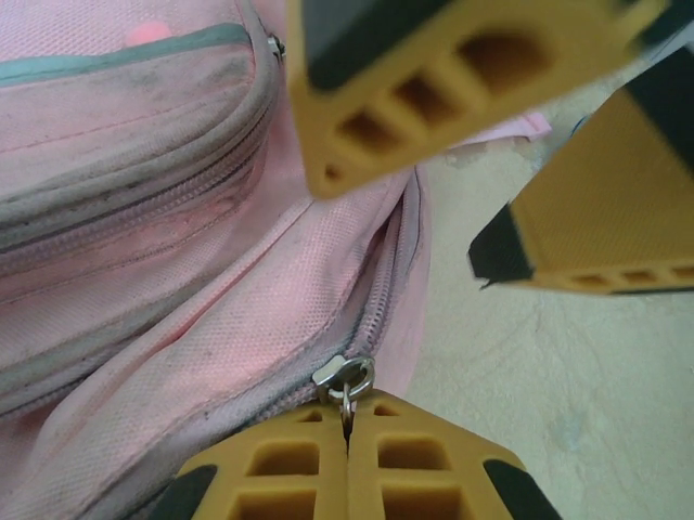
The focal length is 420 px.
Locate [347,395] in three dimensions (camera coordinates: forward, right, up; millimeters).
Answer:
(84, 1, -28)

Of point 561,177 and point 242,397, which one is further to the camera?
point 561,177

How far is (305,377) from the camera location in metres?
0.089

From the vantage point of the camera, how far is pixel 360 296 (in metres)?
0.102

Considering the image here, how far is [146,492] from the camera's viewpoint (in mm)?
86

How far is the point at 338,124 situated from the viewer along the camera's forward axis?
2.58 inches

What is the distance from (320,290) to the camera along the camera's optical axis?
0.314ft

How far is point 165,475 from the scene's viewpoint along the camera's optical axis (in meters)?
0.086

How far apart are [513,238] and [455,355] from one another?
0.089m

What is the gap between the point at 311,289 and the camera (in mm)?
95

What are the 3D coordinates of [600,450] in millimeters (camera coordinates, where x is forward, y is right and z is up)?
(192, 119, -89)

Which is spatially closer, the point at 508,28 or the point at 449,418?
the point at 508,28

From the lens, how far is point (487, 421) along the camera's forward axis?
7.37 inches

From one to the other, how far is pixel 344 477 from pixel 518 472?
0.083 feet

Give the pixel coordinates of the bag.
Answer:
(130,217)

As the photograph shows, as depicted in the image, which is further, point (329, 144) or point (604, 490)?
point (604, 490)

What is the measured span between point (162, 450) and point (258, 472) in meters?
0.028
